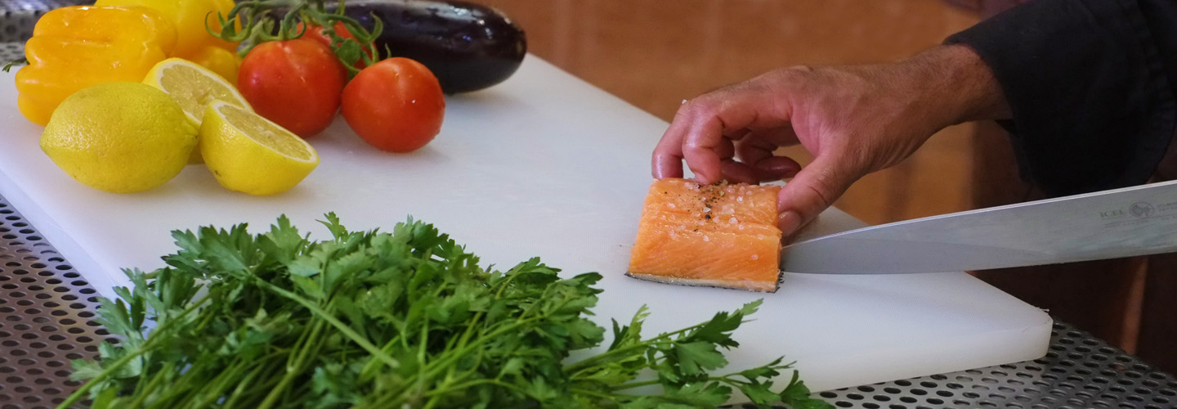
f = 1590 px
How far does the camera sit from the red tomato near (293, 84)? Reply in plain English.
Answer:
The red tomato near (293, 84) is at a depth of 94.1 centimeters.
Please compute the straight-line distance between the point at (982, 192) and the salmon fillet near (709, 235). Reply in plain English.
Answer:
In the real scene, the point at (982, 192) and the salmon fillet near (709, 235) are separated by 42.5 centimeters, point to point.
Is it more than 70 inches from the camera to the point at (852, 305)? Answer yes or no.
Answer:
No
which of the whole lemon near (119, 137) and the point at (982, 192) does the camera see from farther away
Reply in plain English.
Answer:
Of the whole lemon near (119, 137) and the point at (982, 192), the one farther from the camera is the point at (982, 192).
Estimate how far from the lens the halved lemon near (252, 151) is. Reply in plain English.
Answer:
The distance from the camera to the halved lemon near (252, 151) is 84.3 centimeters.
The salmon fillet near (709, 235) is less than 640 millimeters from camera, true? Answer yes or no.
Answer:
No
